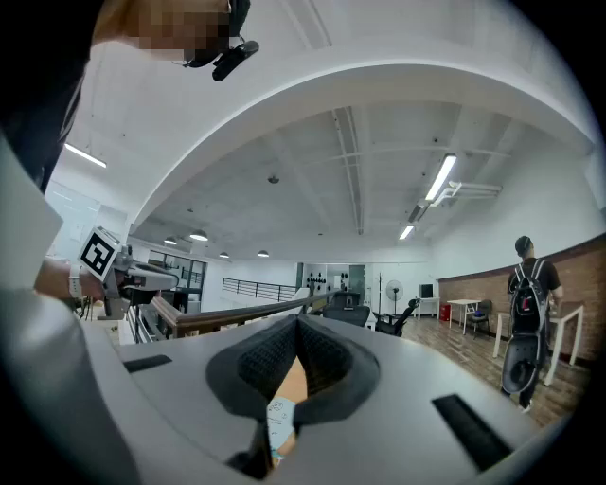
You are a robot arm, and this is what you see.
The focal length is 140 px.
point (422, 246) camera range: 13.9 feet
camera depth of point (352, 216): 14.6 feet
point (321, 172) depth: 9.3 feet
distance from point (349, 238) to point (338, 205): 7.1 feet
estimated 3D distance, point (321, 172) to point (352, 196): 3.3 feet
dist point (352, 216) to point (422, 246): 9.6 feet
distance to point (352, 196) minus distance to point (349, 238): -7.9 feet
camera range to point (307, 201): 12.6 feet
